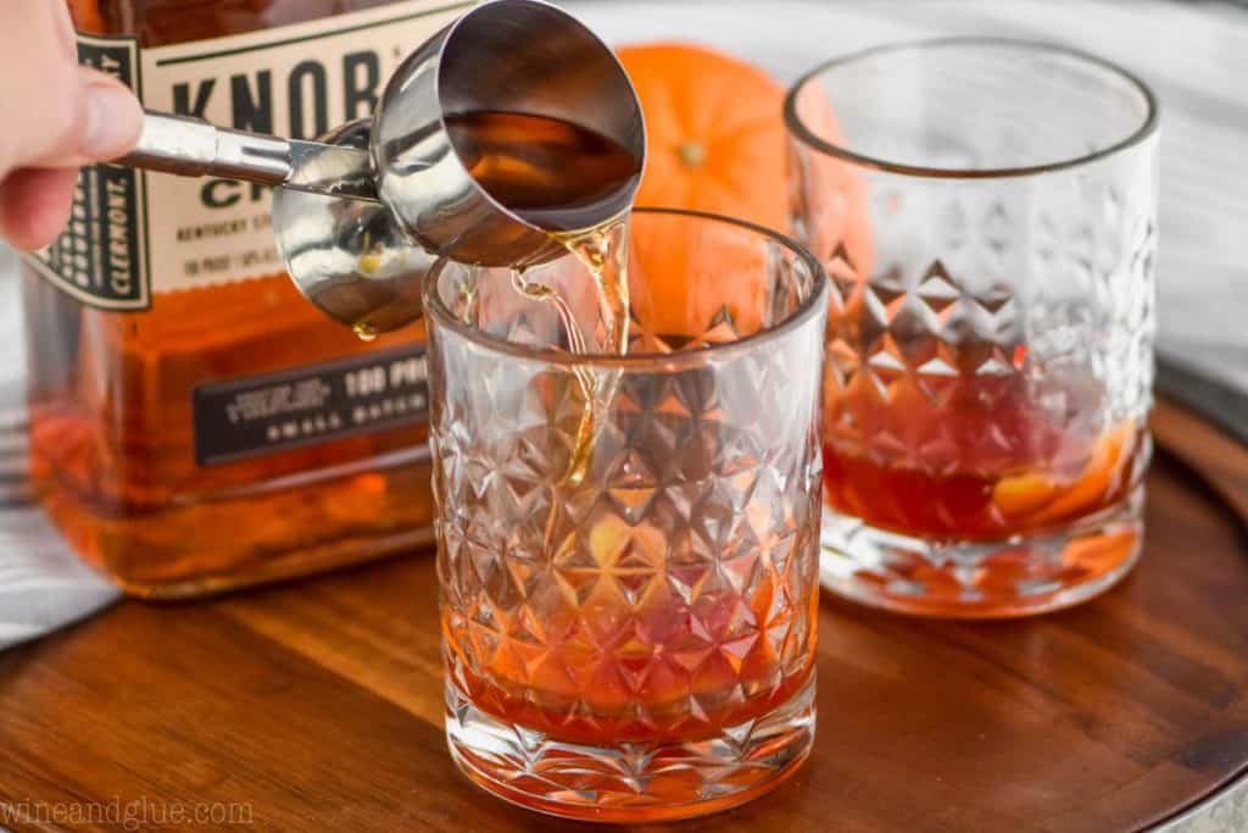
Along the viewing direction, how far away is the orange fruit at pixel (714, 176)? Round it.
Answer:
31 in
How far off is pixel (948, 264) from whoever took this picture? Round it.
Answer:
28 in
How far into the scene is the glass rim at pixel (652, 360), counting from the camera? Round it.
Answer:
24 in
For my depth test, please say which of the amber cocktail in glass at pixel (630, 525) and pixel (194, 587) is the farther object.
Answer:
pixel (194, 587)
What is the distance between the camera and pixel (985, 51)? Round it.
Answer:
31 in
